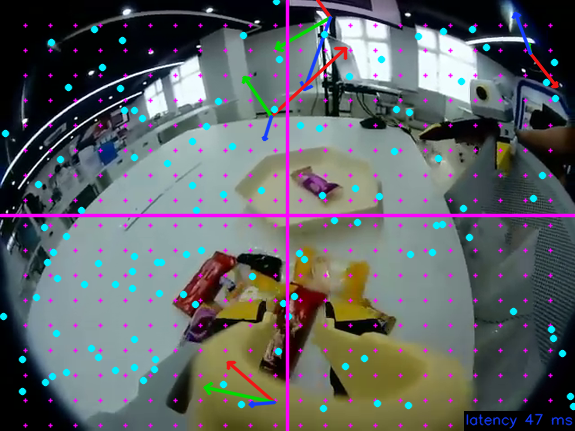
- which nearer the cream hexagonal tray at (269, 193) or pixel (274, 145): the cream hexagonal tray at (269, 193)
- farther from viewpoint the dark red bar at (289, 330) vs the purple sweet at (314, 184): the purple sweet
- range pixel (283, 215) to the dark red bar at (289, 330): 5.9 inches
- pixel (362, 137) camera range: 18.4 inches
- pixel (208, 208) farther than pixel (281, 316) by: 5.8 inches
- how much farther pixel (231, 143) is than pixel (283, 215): 11.5 inches
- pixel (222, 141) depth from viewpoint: 22.9 inches
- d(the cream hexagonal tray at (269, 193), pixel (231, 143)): 14.2 inches
